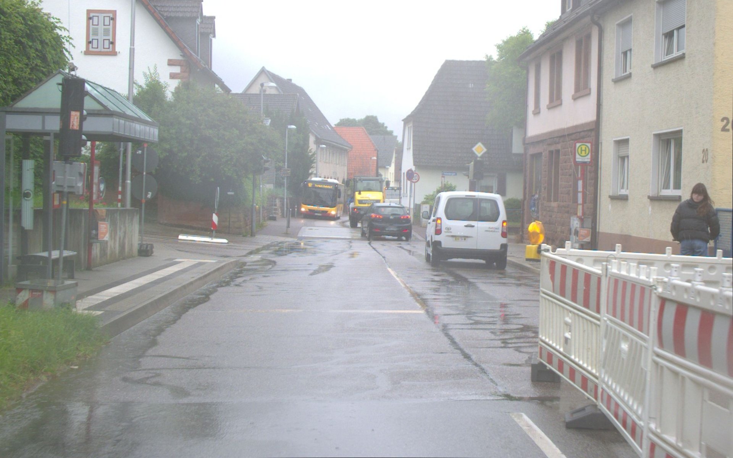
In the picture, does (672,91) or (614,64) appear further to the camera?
(614,64)

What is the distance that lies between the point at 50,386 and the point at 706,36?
1792 centimetres

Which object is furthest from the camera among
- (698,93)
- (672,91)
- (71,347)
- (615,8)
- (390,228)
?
(390,228)

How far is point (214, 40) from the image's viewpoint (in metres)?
55.7

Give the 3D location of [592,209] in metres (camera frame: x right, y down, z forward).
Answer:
(5.95, -0.39, 34.12)

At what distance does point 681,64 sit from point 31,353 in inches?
765

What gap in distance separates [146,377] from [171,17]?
38161mm

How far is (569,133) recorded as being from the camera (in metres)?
39.8

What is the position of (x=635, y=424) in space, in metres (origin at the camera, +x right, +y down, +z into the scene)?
(1.58, 1.15, 7.58)

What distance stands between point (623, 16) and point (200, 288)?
52.7 feet

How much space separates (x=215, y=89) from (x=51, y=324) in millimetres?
34614

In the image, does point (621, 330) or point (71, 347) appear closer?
point (621, 330)

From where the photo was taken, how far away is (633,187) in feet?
107

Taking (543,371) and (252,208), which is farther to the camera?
(252,208)

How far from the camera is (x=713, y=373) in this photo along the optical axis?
5892 mm

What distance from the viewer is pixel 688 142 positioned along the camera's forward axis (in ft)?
90.8

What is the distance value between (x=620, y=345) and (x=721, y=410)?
111 inches

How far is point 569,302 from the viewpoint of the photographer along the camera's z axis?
10095mm

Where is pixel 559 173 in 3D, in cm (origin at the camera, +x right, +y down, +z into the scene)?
(629, -164, 4216)

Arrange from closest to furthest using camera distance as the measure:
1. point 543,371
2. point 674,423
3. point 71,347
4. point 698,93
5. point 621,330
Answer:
point 674,423 → point 621,330 → point 543,371 → point 71,347 → point 698,93

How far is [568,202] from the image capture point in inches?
1585

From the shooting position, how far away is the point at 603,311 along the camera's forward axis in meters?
9.13

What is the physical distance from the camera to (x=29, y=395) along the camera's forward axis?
10.2 metres
